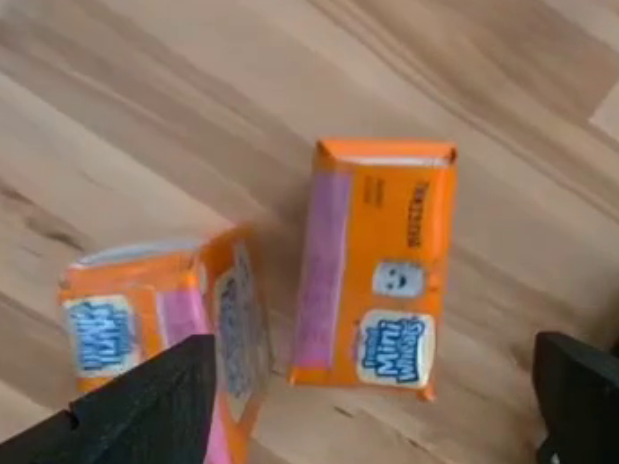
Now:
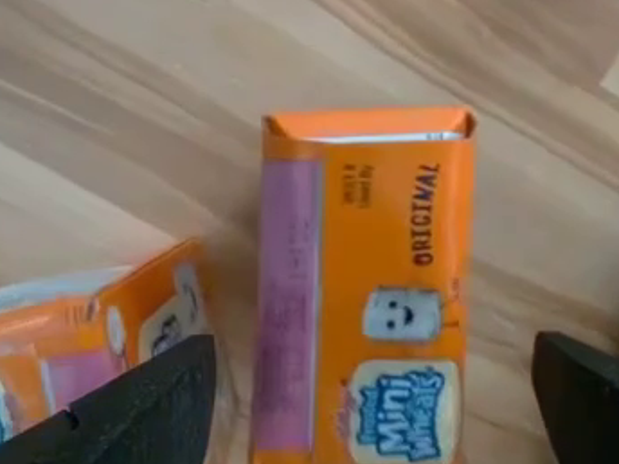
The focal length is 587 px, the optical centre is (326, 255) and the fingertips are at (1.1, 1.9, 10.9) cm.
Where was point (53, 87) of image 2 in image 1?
[147, 97]
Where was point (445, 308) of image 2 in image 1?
[427, 277]
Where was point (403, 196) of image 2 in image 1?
[404, 201]
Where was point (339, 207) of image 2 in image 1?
[360, 205]
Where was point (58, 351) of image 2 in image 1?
[168, 287]
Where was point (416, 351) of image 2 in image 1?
[406, 305]
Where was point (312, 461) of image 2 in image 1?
[330, 377]
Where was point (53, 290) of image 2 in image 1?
[162, 249]
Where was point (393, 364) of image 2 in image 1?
[390, 313]
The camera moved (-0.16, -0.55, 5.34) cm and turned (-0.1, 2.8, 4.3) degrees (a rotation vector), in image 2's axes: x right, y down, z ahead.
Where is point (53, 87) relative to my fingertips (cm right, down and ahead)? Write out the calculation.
In image 1: (147, 97)
Lens distortion: small
Corrected for the turn = (147, 97) rotated by (0.1, -2.8, -4.3) degrees = (103, 108)
Parallax in x = 103 - 53 = 50 px
Pixels from centre = 103 - 326 = -223 px
Depth = (focal length * move right - pixels from centre * move ahead) / parallax = (587 * (-0.16) - (-223) * 5.34) / 50 = (-93.92 - (-1190.82)) / 50 = 1096.9 / 50 = 21.9 cm
Right of the camera: about -10.4 cm
Down from the camera: about -6.4 cm
Offset = (right, down, depth) - fingertips = (-10.4, -6.4, 21.9) - (1.1, 1.9, 10.9) = (-11.5, -8.3, 11.0) cm
If I closed now, would that point be between the fingertips? no
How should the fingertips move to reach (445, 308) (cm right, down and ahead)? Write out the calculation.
In image 1: (427, 277)
Lens distortion: small
Corrected for the turn = (427, 277) rotated by (0.1, -2.8, -4.3) degrees = (399, 269)
Parallax in x = 399 - 445 = -46 px
Pixels from centre = 399 - 326 = 73 px
Depth = (focal length * move right - pixels from centre * move ahead) / parallax = (587 * (-0.16) - 73 * 5.34) / (-46) = (-93.92 - 389.82) / (-46) = -483.74 / (-46) = 10.5 cm
Right of the camera = (x - centre x) * depth / focal length = (445 - 326) * 10.5 / 587 = 2.1 cm
Down from the camera = (y - centre y) * depth / focal length = (308 - 255) * 10.5 / 587 = 0.9 cm
Offset = (right, down, depth) - fingertips = (2.1, 0.9, 10.5) - (1.1, 1.9, 10.9) = (1.0, -1.0, -0.4) cm
If I closed now, would that point be between the fingertips? yes
